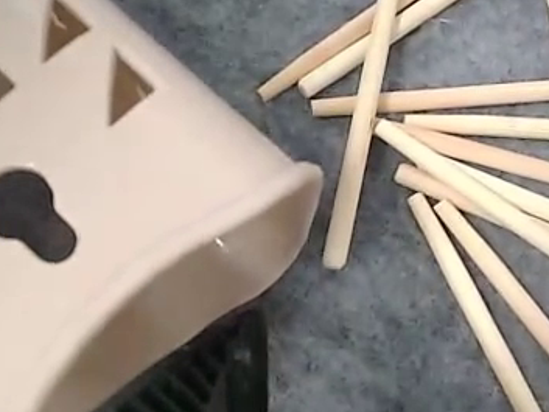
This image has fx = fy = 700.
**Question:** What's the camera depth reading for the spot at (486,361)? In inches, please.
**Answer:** 6.7 inches

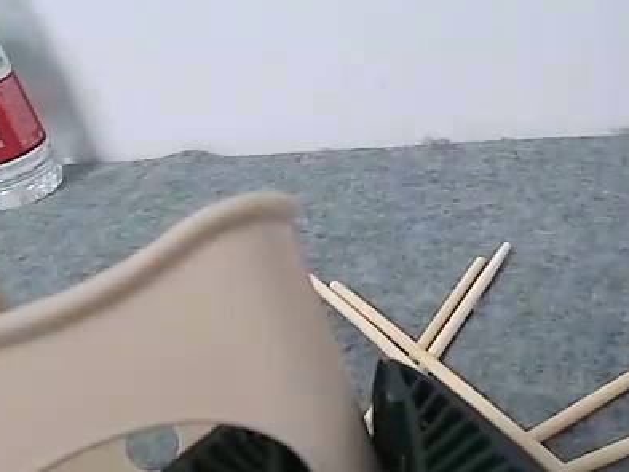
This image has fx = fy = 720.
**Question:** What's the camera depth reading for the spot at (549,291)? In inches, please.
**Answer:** 13.7 inches

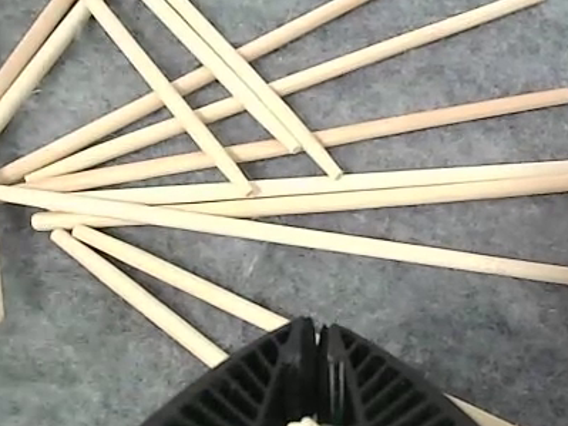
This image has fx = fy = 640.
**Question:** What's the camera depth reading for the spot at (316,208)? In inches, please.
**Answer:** 7.7 inches

